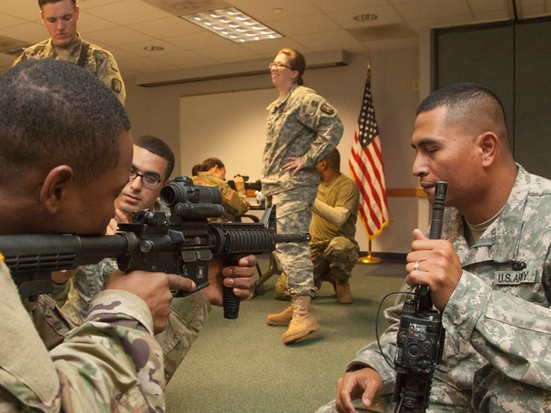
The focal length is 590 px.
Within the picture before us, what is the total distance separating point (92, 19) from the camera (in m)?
6.41

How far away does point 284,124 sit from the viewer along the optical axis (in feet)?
14.3

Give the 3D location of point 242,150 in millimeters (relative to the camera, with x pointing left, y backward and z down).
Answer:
(543, -9524, -892)

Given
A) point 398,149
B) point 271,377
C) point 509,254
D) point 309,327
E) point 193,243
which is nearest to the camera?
point 193,243

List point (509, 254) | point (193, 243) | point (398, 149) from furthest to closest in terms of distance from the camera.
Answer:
point (398, 149) → point (509, 254) → point (193, 243)

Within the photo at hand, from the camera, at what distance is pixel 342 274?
523 centimetres

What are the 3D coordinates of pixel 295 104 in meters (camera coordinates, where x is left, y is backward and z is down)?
(-0.14, -4.30, -0.73)

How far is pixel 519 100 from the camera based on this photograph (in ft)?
23.3

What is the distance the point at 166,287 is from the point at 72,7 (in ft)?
8.40

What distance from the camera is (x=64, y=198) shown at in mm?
926

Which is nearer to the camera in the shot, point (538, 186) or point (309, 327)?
point (538, 186)

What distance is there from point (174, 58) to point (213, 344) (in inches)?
230

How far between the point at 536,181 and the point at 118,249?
1.26 meters

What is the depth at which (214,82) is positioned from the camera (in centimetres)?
969

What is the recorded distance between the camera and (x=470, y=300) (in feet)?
4.68

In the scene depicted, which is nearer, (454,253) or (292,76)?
(454,253)

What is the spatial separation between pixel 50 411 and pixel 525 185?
4.96 ft

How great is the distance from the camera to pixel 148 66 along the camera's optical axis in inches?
362

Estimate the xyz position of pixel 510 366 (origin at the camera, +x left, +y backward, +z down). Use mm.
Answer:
(-547, -1418, 376)

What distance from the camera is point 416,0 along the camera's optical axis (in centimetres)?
631

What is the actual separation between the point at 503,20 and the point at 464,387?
20.8 ft

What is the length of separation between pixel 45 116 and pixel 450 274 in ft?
3.25
